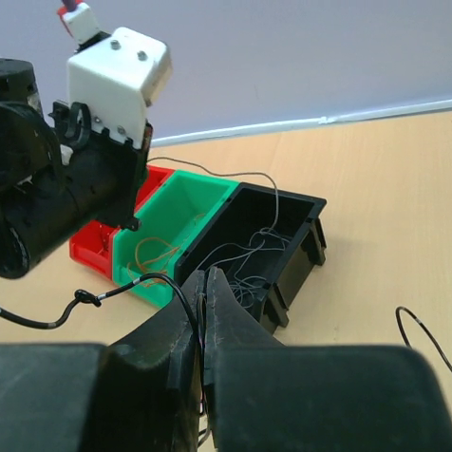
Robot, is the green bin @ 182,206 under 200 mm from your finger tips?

No

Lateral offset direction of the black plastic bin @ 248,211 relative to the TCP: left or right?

Easy: right.

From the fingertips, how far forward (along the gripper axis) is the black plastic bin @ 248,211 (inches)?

It's 9.9 in.

